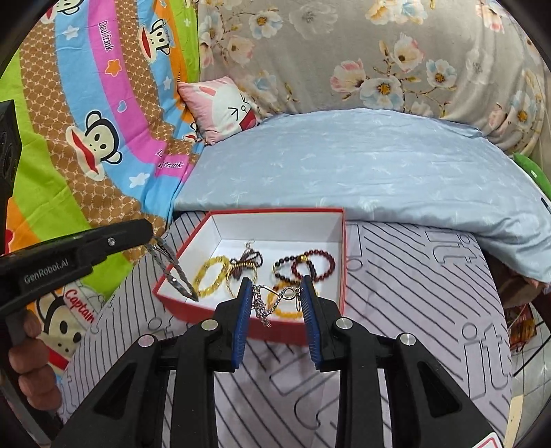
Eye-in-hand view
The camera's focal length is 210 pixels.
[request] how far away is point (182, 198) from the camera in this shot
In meters, please.
[reply] about 0.493m
[request] Estimate the extra distance from the camera to point (255, 125) compared with point (158, 170). In meters, please.
[reply] about 0.488m
[request] How far is point (167, 226) from me, looking through this camera (meters)?
[reply] about 0.491m
[request] In three-dimensional space, how far apart are point (158, 170) and point (182, 198) (meters)?
[reply] about 0.176m
